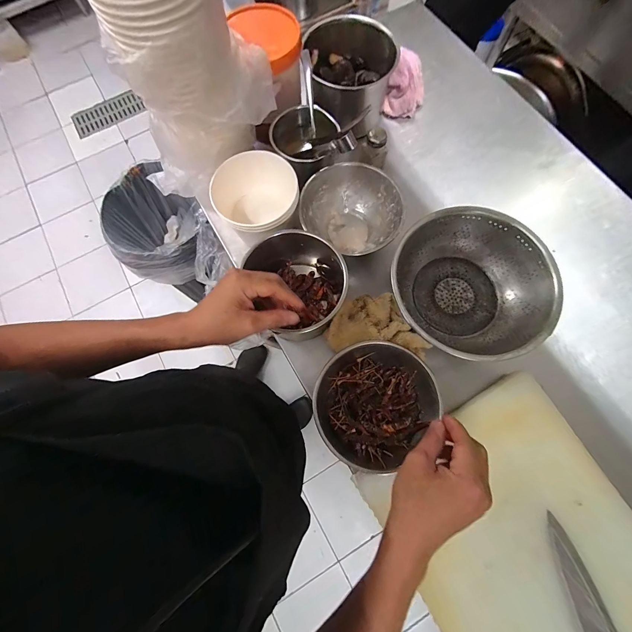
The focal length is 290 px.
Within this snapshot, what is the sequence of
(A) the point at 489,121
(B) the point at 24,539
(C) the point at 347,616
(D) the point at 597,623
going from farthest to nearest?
(A) the point at 489,121 → (D) the point at 597,623 → (C) the point at 347,616 → (B) the point at 24,539

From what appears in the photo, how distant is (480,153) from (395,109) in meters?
0.194

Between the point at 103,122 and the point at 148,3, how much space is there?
2.047 metres

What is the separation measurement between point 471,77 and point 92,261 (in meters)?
1.795

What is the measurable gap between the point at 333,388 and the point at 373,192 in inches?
13.76

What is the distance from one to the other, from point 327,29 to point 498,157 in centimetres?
40.6

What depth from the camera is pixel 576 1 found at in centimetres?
126.4

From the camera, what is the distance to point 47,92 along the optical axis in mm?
1877

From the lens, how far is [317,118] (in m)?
0.580

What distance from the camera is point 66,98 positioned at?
1893mm

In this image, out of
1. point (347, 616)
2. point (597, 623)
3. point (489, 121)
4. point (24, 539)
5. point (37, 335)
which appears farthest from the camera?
point (489, 121)

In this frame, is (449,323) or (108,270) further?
(108,270)

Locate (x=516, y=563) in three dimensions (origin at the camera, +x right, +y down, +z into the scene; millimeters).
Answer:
(261, 321, 381)

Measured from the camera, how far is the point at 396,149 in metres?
0.596

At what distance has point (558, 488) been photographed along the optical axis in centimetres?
40.3

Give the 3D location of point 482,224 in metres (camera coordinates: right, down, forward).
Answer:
(0.261, -0.143, 0.461)

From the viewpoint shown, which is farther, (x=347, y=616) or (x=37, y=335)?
(x=37, y=335)

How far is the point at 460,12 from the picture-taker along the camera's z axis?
860 millimetres

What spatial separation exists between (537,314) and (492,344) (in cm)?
7.4

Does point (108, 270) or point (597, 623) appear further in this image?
point (108, 270)

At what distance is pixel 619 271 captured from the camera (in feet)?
1.674

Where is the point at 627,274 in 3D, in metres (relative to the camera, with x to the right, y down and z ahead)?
(0.538, -0.071, 0.508)

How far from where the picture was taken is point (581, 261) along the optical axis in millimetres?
522
